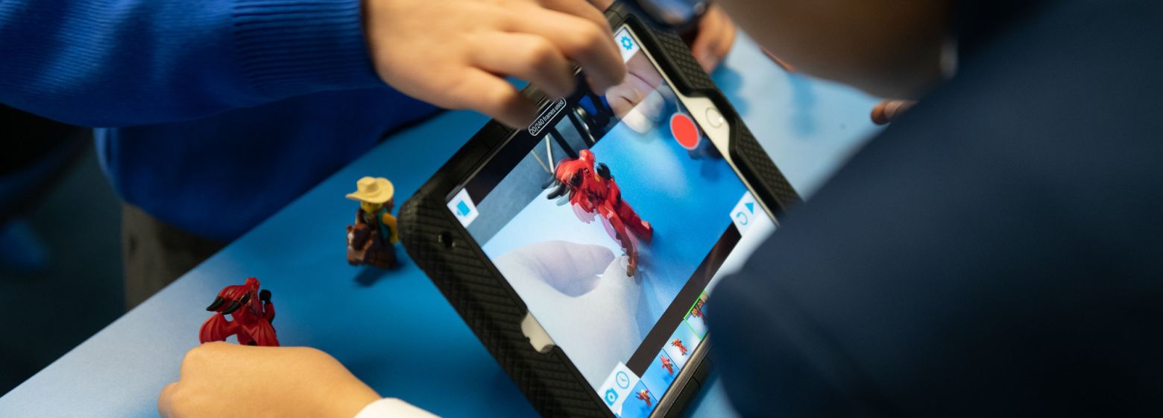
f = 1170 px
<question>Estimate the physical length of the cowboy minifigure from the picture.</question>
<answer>My estimate is 4 centimeters.</answer>
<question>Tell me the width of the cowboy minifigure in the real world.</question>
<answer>I'd put it at 2 centimeters.</answer>
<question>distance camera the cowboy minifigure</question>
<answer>It's 57 centimeters away.</answer>
